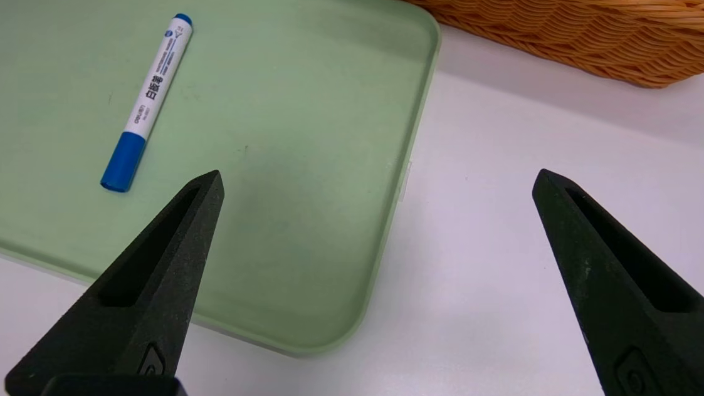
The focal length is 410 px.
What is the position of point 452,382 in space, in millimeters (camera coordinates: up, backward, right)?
(-105, -231, 57)

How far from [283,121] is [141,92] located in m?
0.100

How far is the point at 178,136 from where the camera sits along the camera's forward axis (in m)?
0.285

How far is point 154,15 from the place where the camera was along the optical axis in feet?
1.072

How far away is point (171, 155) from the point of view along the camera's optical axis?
27.9 cm

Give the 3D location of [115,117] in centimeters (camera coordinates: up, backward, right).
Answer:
(5.8, -28.9, -17.1)

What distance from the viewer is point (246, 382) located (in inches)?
8.95

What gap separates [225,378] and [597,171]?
27.7cm

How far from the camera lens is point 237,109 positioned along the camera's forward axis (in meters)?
0.294

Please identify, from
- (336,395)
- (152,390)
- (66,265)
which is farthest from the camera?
(66,265)

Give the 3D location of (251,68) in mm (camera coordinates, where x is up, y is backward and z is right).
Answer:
(99, -309, -77)

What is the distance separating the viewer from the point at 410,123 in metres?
0.295

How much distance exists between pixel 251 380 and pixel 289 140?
0.156 meters

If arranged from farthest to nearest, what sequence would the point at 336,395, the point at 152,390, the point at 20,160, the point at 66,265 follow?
1. the point at 20,160
2. the point at 66,265
3. the point at 336,395
4. the point at 152,390

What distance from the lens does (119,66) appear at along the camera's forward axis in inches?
12.05

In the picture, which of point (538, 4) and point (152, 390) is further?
point (538, 4)

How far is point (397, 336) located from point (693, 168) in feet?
0.788

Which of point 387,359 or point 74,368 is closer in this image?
point 74,368

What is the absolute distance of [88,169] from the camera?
0.273m

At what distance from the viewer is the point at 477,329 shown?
24.2 centimetres

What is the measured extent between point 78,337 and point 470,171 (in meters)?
0.255

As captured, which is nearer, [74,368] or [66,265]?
[74,368]

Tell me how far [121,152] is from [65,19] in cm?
15.4
